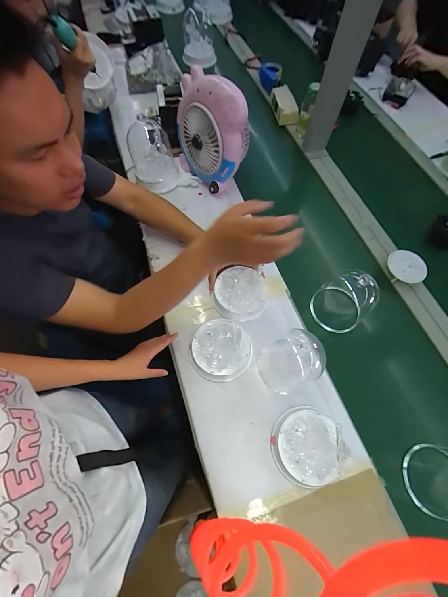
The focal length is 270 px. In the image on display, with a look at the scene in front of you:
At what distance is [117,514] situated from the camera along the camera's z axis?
0.408 metres

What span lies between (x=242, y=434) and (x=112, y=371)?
1.007 feet

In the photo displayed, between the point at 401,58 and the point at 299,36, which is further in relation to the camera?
the point at 299,36

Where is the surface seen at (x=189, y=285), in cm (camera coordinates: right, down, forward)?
(-6.6, -2.5, 52.0)

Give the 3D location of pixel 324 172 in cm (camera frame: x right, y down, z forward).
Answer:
(35.5, -44.7, 96.3)

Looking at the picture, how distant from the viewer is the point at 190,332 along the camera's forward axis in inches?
27.81

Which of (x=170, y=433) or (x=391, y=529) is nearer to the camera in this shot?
(x=391, y=529)

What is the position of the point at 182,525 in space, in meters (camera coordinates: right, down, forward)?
(-0.132, 0.719, 0.858)

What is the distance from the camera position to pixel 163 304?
553 mm

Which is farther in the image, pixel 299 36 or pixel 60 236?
pixel 299 36

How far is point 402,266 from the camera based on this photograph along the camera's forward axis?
0.743 meters

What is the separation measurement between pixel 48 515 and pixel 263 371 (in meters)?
0.473

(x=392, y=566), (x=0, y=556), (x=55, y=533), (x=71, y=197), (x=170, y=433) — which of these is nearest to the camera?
(x=392, y=566)

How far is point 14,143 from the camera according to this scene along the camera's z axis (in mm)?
354

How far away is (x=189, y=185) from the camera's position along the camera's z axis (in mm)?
921

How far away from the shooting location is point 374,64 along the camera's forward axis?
41.71 inches

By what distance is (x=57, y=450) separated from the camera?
0.323 metres

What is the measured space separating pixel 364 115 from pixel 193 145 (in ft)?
2.254

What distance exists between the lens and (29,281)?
51.0cm

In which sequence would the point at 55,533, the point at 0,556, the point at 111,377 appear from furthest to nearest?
1. the point at 111,377
2. the point at 55,533
3. the point at 0,556

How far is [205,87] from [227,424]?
33.07 inches

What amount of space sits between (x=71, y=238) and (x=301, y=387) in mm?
644

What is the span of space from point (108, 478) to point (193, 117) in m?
0.894
